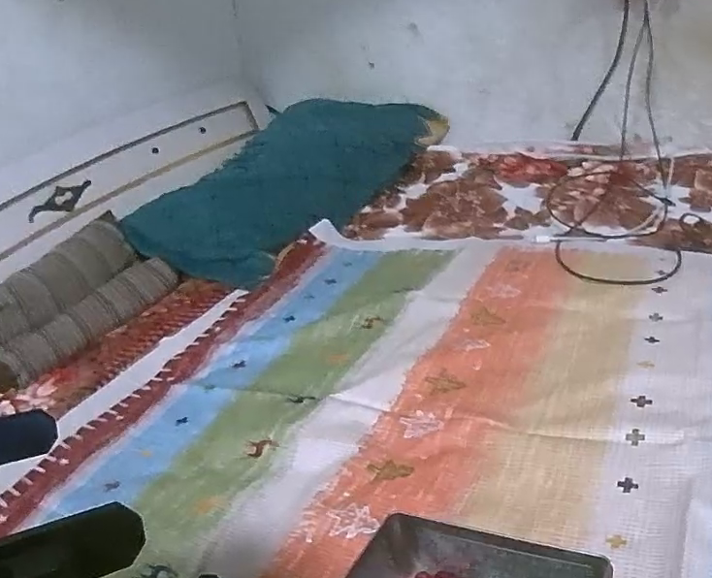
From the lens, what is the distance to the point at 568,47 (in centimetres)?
104.7

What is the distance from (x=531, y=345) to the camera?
2.007 ft

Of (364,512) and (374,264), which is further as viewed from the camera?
(374,264)

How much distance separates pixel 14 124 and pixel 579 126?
1090 mm

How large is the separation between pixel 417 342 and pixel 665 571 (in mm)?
386

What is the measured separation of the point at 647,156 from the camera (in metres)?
1.018

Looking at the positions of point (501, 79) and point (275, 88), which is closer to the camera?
point (501, 79)

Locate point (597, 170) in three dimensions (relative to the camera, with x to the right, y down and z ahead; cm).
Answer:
(43.5, -23.8, 104.3)

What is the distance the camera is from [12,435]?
0.675 feet

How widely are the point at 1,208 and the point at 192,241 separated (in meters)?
0.385

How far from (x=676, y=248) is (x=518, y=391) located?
1.371 ft

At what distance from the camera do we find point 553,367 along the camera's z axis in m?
0.569

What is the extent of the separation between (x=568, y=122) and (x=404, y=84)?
371 mm

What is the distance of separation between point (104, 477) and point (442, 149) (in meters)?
0.954

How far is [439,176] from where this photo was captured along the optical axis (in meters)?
1.164

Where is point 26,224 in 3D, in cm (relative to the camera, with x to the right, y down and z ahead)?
(-61.5, -15.0, 99.1)

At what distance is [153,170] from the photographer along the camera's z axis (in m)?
1.225

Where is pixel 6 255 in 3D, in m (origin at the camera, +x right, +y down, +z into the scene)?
(-0.634, -0.095, 0.949)

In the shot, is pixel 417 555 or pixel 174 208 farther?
pixel 174 208

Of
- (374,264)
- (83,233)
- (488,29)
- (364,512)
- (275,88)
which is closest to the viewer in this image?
(364,512)

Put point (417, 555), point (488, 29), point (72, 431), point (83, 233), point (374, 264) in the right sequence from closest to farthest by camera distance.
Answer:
1. point (417, 555)
2. point (72, 431)
3. point (374, 264)
4. point (83, 233)
5. point (488, 29)

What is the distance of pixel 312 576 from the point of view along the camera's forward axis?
0.379 m

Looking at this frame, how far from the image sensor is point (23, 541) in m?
0.122
